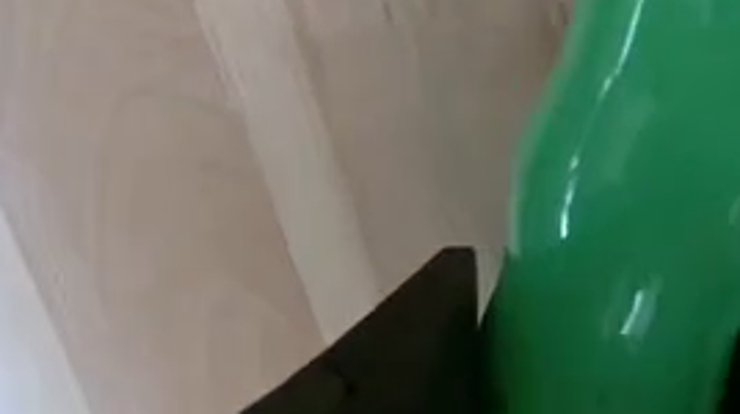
In this image, the depth of the green pepper seen at (730, 153) is roughly seven centimetres.
Looking through the camera, the spot at (186, 313) is about fourteen centimetres away.
The scene depth at the spot at (20, 23) is thirteen centimetres.
From the lens, the spot at (514, 313) is about eight centimetres away.
The estimated depth of the spot at (398, 280) from the camera is twelve centimetres.
